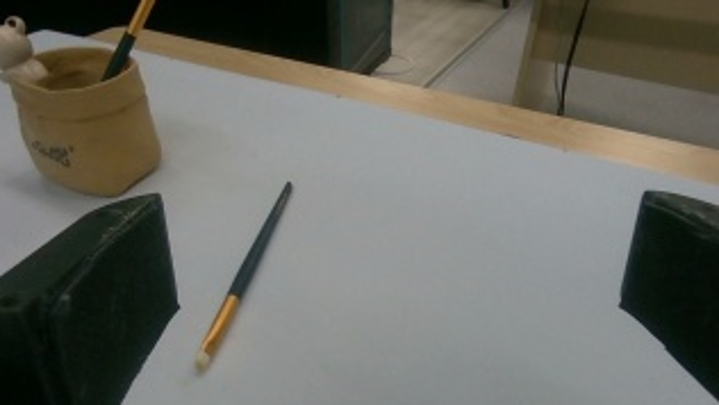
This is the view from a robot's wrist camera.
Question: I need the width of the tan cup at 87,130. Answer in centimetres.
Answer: 8 centimetres

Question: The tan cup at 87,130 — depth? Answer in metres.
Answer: 0.30 metres

